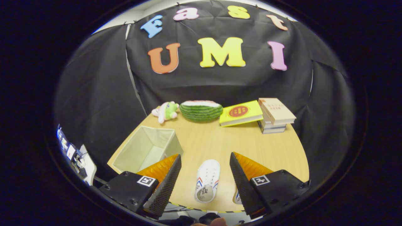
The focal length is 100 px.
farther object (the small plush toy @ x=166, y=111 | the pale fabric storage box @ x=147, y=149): small plush toy
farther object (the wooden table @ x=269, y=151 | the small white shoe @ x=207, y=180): wooden table
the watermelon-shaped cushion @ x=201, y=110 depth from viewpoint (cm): 63.6
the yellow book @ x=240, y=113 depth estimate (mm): 606
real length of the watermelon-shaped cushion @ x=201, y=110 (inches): 11.5
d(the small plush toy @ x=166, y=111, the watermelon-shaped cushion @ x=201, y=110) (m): 0.274
